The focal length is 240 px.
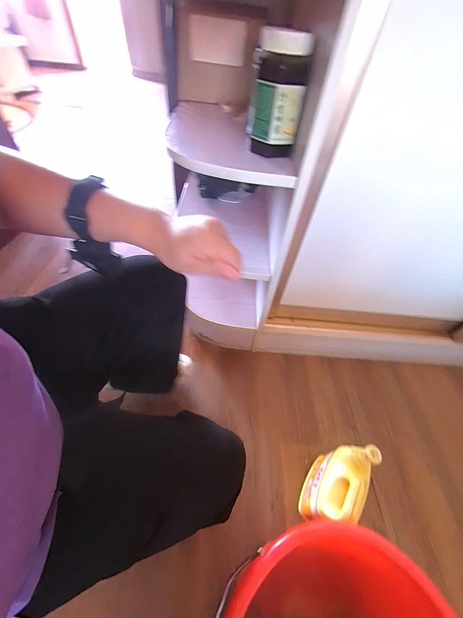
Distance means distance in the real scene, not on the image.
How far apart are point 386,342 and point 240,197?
25.21 inches

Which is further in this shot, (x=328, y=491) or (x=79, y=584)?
(x=328, y=491)

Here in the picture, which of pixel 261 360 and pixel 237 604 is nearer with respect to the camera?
pixel 237 604

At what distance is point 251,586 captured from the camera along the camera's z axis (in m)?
0.311

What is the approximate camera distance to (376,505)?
1.934 ft

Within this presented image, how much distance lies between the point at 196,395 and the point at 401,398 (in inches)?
25.43

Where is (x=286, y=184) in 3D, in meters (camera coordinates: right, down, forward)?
(0.094, -0.215, 0.418)

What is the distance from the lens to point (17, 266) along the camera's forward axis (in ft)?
3.191

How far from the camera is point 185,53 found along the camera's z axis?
572 mm

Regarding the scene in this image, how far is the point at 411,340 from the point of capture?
766 millimetres

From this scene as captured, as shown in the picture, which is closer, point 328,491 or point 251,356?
point 328,491

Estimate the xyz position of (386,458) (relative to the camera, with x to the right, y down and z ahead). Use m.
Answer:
(0.435, 0.418, 0.680)

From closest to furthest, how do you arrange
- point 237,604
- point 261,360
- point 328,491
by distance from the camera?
point 237,604 < point 328,491 < point 261,360

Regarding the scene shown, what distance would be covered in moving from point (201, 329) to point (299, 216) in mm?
472

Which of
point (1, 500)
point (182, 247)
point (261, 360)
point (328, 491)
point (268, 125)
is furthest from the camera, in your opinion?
point (261, 360)

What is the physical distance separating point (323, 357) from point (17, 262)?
1.229m

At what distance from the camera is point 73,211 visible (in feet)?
0.896

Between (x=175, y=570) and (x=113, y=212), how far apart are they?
69.2 centimetres

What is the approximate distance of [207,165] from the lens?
41.6 centimetres

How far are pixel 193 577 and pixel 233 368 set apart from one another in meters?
0.468

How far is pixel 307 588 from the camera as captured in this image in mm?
439

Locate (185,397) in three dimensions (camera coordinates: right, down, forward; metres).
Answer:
(-0.133, 0.255, 0.698)

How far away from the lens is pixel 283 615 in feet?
1.363
